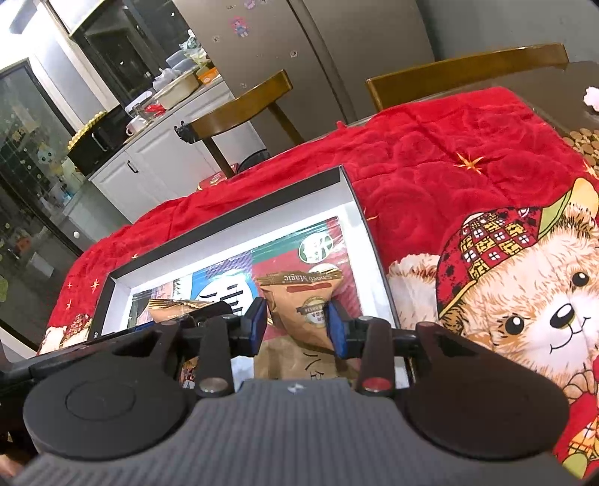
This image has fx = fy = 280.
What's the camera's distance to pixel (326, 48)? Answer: 0.964 m
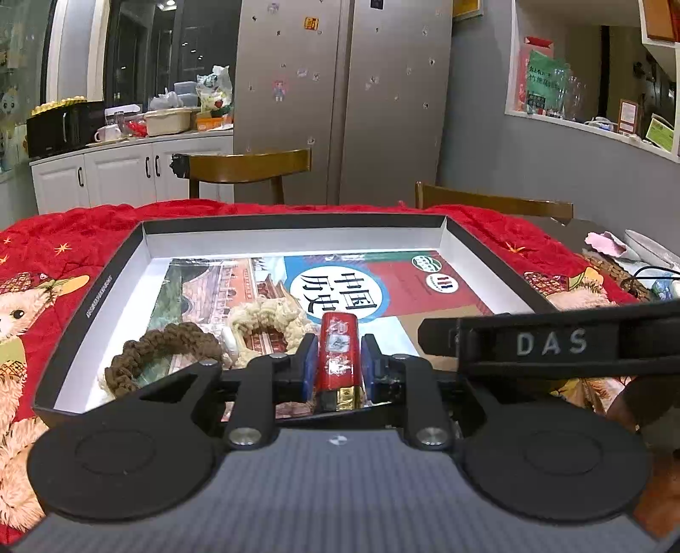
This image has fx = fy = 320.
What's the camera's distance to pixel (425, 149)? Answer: 1.344 m
